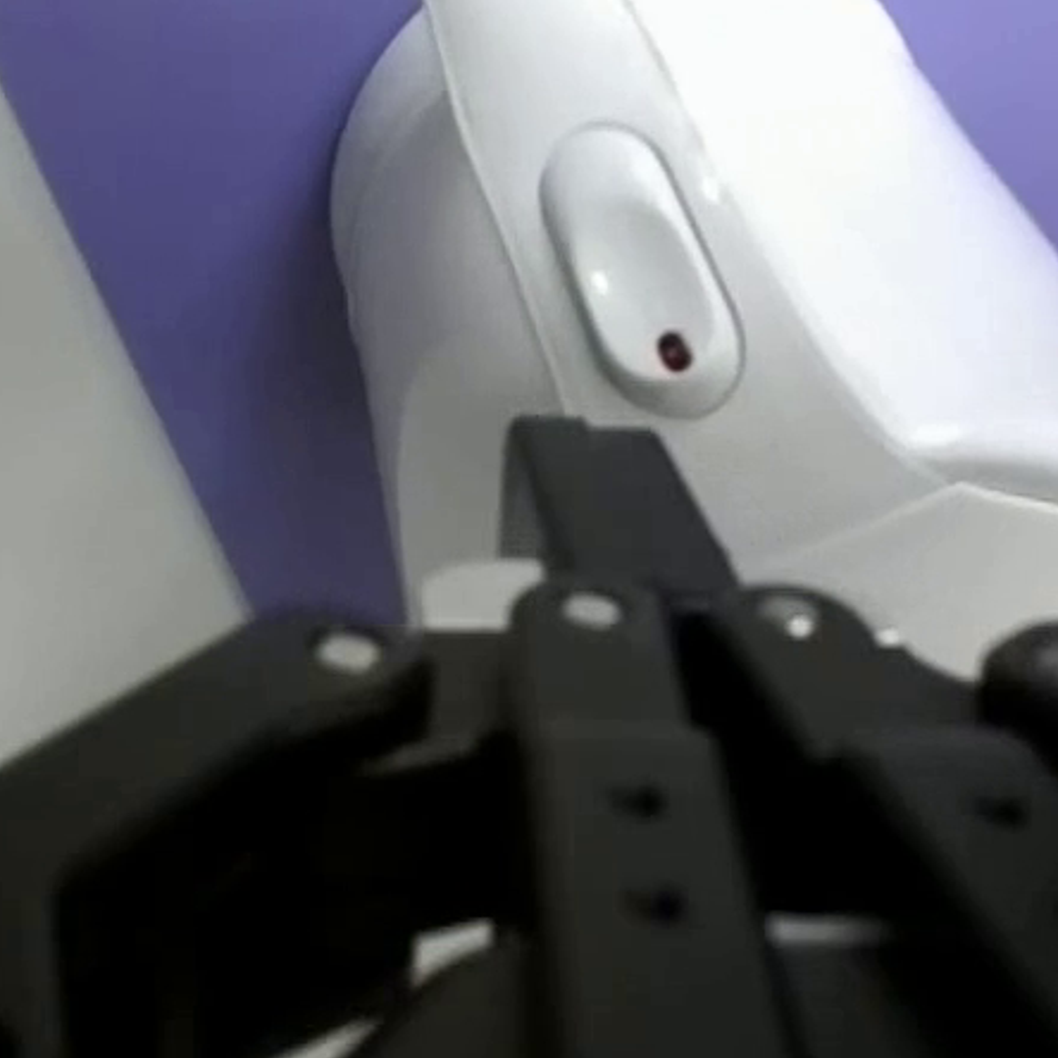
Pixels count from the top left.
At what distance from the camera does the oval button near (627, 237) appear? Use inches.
8.6 in
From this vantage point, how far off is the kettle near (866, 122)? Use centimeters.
28.2 cm
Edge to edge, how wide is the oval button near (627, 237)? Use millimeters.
16 mm
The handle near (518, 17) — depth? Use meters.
0.245 m
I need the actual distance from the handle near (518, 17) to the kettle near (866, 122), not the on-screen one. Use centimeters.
7.2 cm
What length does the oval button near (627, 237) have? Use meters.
0.040 m
